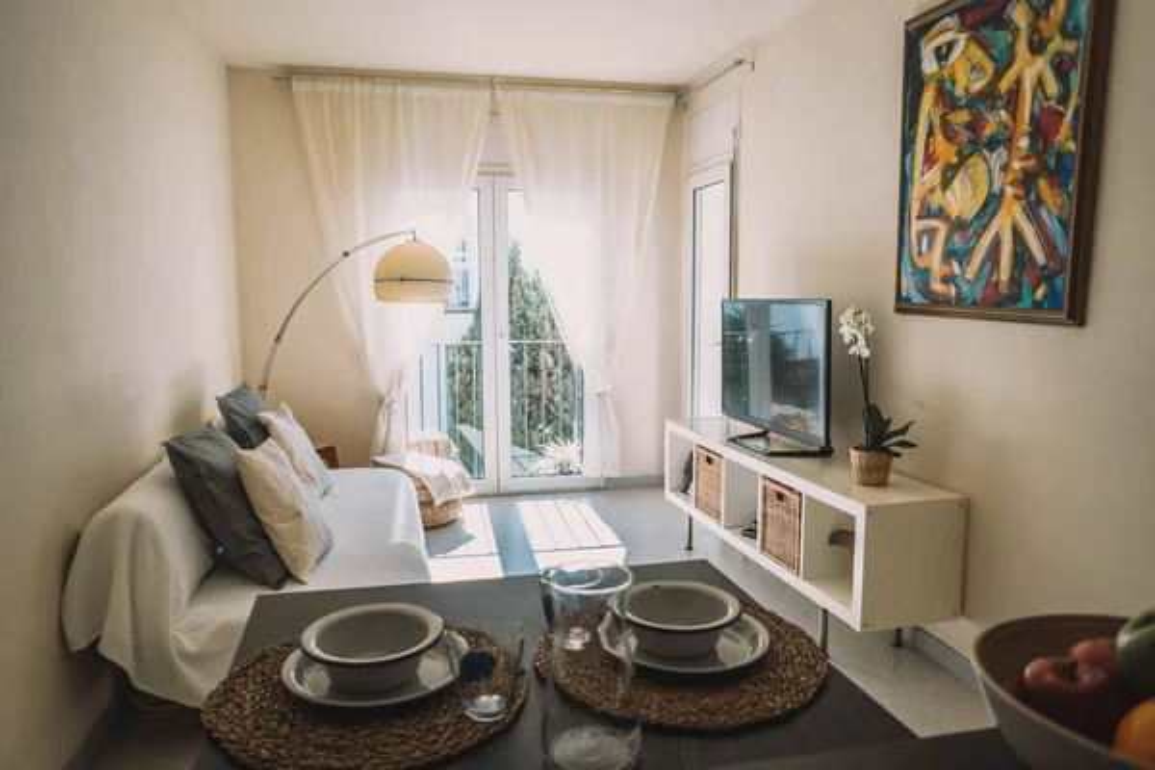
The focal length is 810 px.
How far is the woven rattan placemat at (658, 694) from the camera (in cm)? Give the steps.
Edge pixels: (538, 676), (809, 636)
Actual size ≈ 35.4 cm
Apparent size = sqrt((809 - 538)^2 + (676 - 636)^2) = 274 px
Distance = focal length * actual size / apparent size = 810 * 35.4 / 274 = 104.6 cm
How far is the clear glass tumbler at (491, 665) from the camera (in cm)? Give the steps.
Edge pixels: (487, 621), (487, 723)
Actual size ≈ 13.2 cm
Apparent size = 723 - 621 = 102 px
Distance = focal length * actual size / apparent size = 810 * 13.2 / 102 = 104.8 cm
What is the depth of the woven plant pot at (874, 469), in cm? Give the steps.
Edge pixels: (850, 458), (893, 458)
Actual size ≈ 15.1 cm
Apparent size = 893 - 850 = 43 px
Distance = focal length * actual size / apparent size = 810 * 15.1 / 43 = 284.4 cm
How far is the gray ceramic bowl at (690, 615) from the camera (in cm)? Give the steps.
Edge pixels: (624, 612), (743, 612)
Actual size ≈ 17.7 cm
Apparent size = 743 - 624 = 119 px
Distance = focal length * actual size / apparent size = 810 * 17.7 / 119 = 120.5 cm
